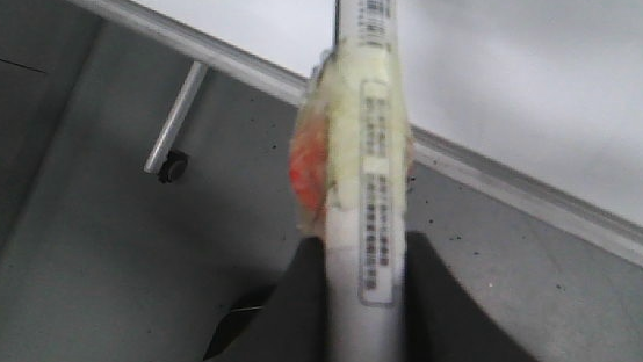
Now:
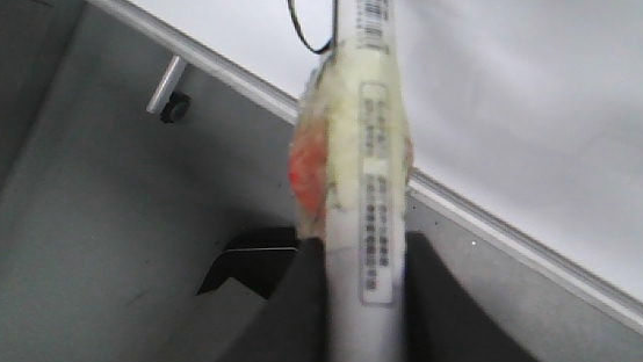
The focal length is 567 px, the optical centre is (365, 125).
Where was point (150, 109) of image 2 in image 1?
[147, 168]
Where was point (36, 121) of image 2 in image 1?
[32, 191]
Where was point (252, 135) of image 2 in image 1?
[253, 188]
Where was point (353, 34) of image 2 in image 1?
moved
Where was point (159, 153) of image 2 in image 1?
[158, 215]
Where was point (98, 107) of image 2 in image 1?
[94, 172]
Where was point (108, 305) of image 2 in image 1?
out of view
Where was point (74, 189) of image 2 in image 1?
[71, 259]
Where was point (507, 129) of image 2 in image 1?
[536, 52]
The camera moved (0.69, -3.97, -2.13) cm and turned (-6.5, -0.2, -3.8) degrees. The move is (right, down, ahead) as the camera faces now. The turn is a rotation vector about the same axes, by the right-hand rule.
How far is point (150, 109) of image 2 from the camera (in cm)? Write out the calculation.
Match in image 1: (147, 168)
Lens distortion: small
With the camera's turn undone = (147, 168) rotated by (6.5, 0.2, 3.8) degrees = (149, 89)
Shift in y = 89 - 109 = -20 px
Pixels from centre = 89 - 125 = -36 px
Depth = (focal length · move down - pixels from centre · move ahead) / shift = (567 · (-3.97) - (-36) · (-2.13)) / (-20) = (-2250.99 - 76.68) / (-20) = -2327.67 / (-20) = 116.4 cm
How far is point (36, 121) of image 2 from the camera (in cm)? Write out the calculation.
Match in image 1: (32, 191)
Lens distortion: small
With the camera's turn undone = (32, 191) rotated by (6.5, 0.2, 3.8) degrees = (35, 104)
Shift in y = 104 - 121 = -17 px
Pixels from centre = 104 - 125 = -21 px
Depth = (focal length · move down - pixels from centre · move ahead) / shift = (567 · (-3.97) - (-21) · (-2.13)) / (-17) = (-2250.99 - 44.73) / (-17) = -2295.72 / (-17) = 135.0 cm
